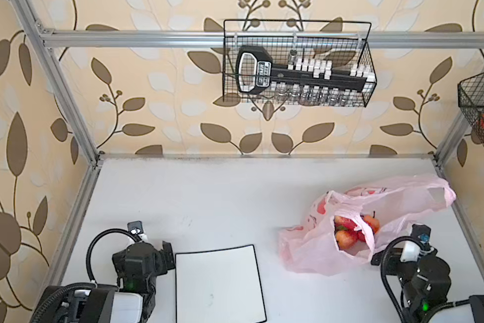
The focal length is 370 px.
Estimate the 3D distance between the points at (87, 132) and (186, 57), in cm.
44.6
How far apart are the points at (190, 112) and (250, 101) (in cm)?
18.9
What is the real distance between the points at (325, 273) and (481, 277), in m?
0.435
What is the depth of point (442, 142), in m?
1.211
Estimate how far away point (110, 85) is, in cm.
106.4
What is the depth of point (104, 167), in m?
1.211
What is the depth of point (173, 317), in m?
0.874
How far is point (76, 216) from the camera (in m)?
1.130
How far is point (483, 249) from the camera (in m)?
1.061
